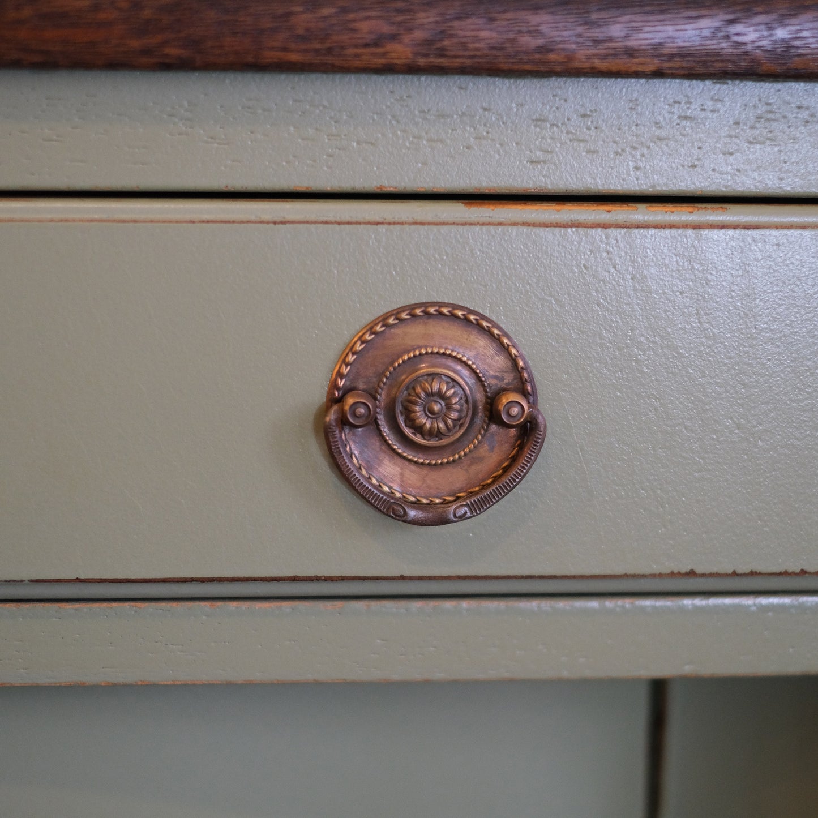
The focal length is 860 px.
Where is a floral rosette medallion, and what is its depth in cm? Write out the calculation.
Position in the image: (433, 414)
Endpoints: (414, 304), (452, 522)
Span in the image = √((452 − 414)² + (522 − 304)²) = 221 px
Physical span ≈ 5.7 cm
Distance from the camera = focal length × physical span ÷ span in the image = 860 × 5.7 ÷ 221 = 22.2 cm
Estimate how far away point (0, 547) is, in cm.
22.7
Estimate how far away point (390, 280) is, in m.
0.221
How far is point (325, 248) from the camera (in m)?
0.220
